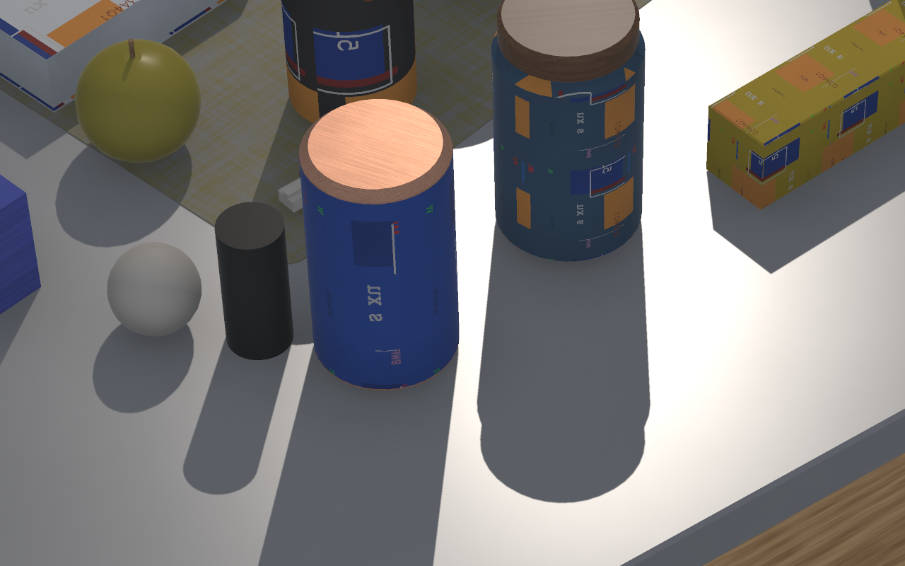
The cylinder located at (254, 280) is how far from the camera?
4.7 feet
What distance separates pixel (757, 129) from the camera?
5.0 feet
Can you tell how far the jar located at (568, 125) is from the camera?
4.8 feet
